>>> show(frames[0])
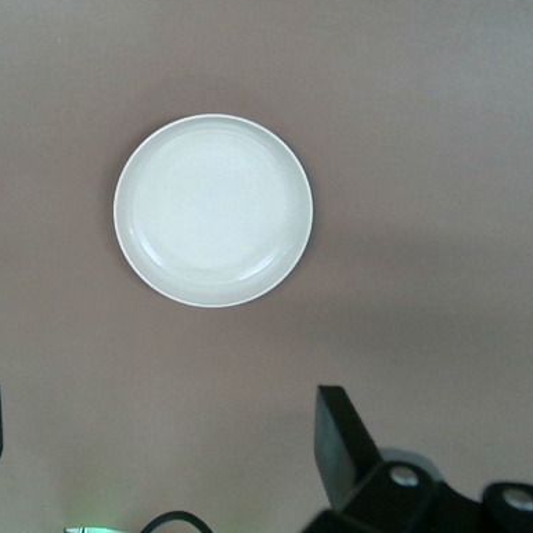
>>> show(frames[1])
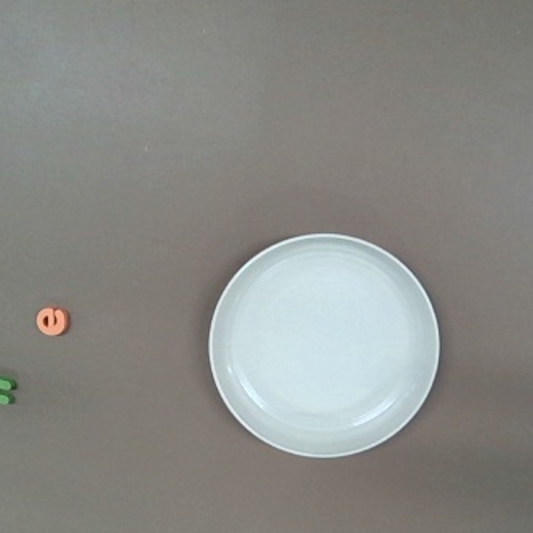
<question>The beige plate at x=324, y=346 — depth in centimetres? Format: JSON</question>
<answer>{"estimate_cm": 55.5}</answer>
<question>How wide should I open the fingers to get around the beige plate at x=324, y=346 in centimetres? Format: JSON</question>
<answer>{"estimate_cm": 19.9}</answer>
